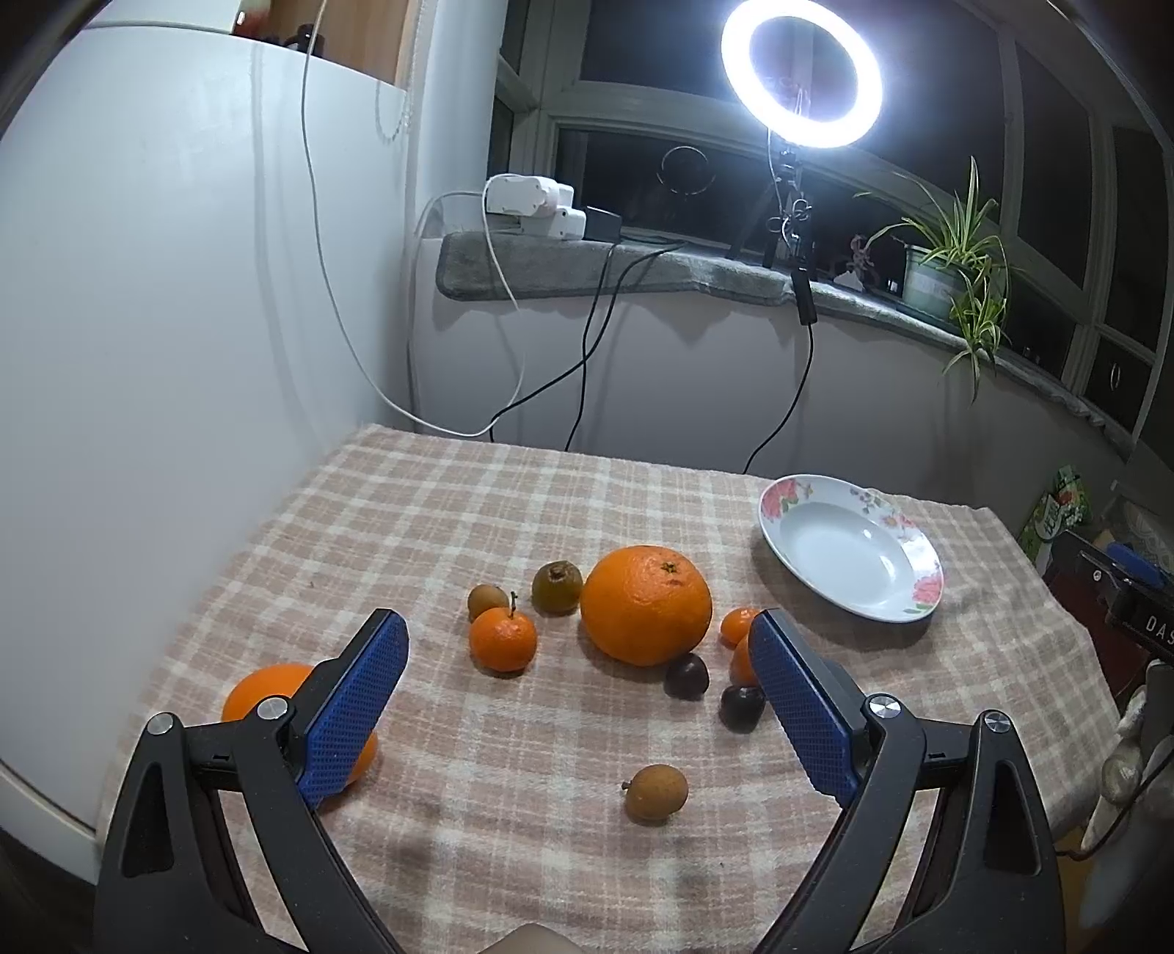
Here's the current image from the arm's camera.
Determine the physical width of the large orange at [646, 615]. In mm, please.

Approximately 73 millimetres.

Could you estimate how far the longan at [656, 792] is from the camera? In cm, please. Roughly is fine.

Maybe 16 centimetres.

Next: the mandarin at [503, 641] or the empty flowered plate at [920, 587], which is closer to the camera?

Should be the mandarin.

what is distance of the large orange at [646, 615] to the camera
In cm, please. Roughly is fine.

The large orange at [646, 615] sits about 22 centimetres away.

